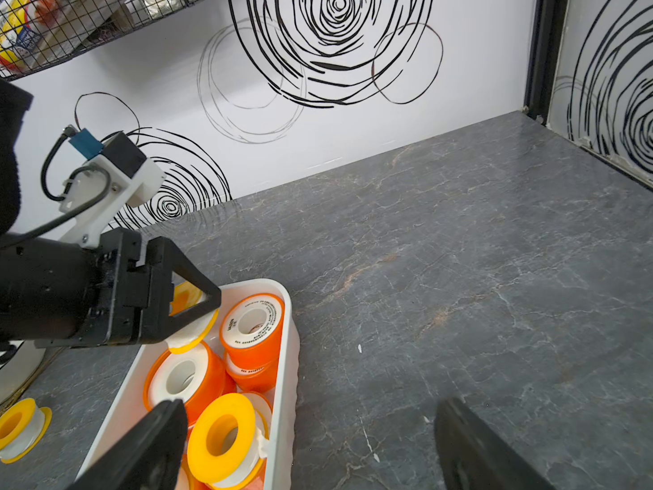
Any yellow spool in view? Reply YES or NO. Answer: YES
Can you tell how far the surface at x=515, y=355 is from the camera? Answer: Approximately 26.5 centimetres
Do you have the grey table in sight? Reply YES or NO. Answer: YES
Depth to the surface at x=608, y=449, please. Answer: Approximately 20.9 centimetres
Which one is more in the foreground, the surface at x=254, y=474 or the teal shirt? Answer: Not visible
